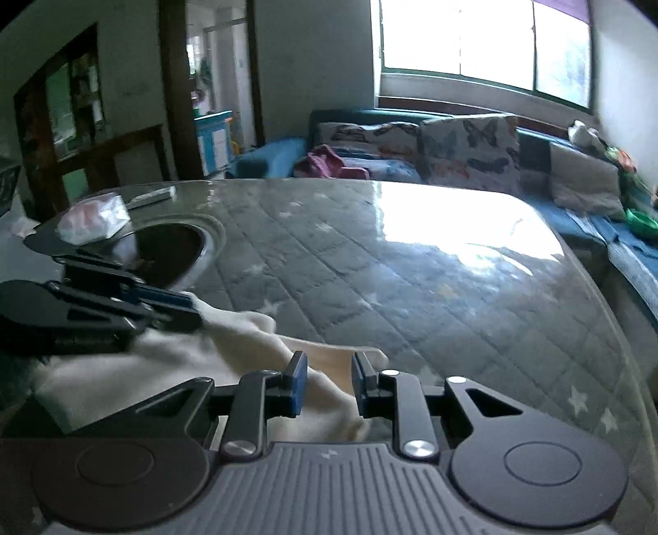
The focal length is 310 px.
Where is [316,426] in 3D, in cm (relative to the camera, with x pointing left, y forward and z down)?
(0.6, 14.3, 7.1)

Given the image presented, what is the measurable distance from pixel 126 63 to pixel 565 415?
9.904 ft

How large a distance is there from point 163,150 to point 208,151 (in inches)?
28.31

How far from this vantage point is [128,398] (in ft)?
0.587

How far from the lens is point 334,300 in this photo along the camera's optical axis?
0.274m

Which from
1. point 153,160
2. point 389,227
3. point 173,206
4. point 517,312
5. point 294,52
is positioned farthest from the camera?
point 153,160

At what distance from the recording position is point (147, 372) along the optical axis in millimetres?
196

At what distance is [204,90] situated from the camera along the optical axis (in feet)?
9.492

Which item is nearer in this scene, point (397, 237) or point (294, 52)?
point (397, 237)

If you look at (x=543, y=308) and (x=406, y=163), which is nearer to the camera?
(x=543, y=308)

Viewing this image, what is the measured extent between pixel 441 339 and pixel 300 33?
6.680 ft

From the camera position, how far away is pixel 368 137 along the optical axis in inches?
61.74

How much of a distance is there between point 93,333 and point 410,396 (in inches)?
5.91

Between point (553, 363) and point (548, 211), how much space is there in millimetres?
1498

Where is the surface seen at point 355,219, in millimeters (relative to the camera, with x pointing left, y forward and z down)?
(-35, 409, -89)

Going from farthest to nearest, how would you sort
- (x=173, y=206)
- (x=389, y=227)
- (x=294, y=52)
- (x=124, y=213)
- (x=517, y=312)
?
(x=294, y=52), (x=173, y=206), (x=124, y=213), (x=389, y=227), (x=517, y=312)

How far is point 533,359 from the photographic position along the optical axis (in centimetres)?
20.2

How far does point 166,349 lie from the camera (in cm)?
20.9

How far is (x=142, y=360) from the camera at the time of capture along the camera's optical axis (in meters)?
0.204

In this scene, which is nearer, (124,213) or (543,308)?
(543,308)

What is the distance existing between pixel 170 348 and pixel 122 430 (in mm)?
175

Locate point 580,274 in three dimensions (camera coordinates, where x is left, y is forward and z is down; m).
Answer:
(-0.314, 0.287, -0.013)

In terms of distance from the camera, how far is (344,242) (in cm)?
36.1
